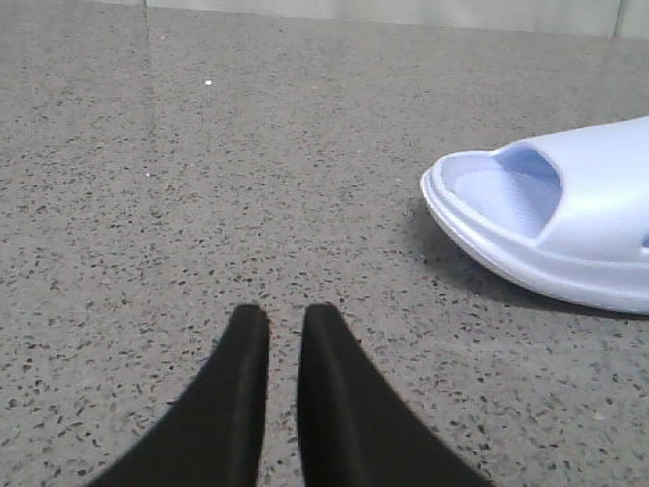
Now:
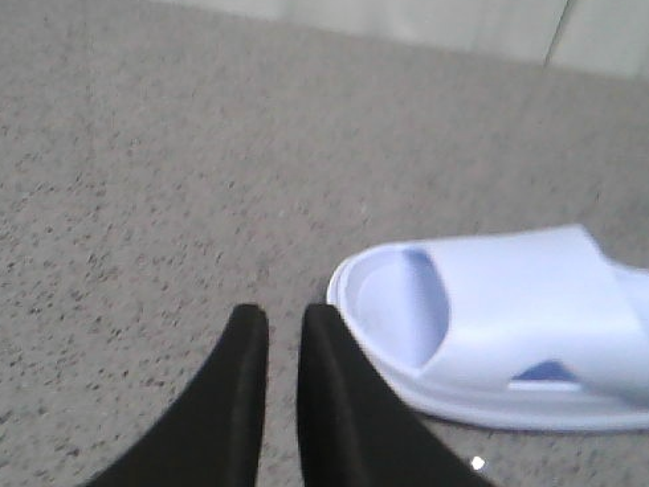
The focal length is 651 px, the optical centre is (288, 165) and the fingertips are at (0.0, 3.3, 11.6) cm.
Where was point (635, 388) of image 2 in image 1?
out of view
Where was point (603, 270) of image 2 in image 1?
out of view
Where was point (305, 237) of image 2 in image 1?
[387, 168]
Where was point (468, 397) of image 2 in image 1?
[595, 269]
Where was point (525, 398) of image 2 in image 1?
out of view
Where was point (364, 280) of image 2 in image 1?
[458, 179]
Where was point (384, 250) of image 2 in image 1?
[477, 154]
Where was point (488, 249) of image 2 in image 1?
[595, 132]
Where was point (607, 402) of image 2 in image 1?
out of view
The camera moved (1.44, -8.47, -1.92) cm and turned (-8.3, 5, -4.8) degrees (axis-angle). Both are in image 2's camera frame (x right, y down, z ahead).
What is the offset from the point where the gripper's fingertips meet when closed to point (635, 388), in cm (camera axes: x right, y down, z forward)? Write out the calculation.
Same point in image 1: out of view, so can't triangulate
Depth by eye ≈ 26.9 cm
Right of the camera ≈ 14.1 cm
Down from the camera ≈ 9.1 cm
From the fingertips = (right, down, depth) - fingertips = (14.1, 9.1, 26.9) - (0.0, 3.3, 11.6) = (14.1, 5.8, 15.3) cm
Between the fingers? no
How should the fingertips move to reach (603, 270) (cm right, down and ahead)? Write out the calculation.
Same point in image 1: out of view, so can't triangulate
Depth by eye ≈ 29.1 cm
Right of the camera ≈ 13.9 cm
Down from the camera ≈ 4.6 cm
From the fingertips = (right, down, depth) - fingertips = (13.9, 4.6, 29.1) - (0.0, 3.3, 11.6) = (13.9, 1.3, 17.5) cm
Between the fingers? no
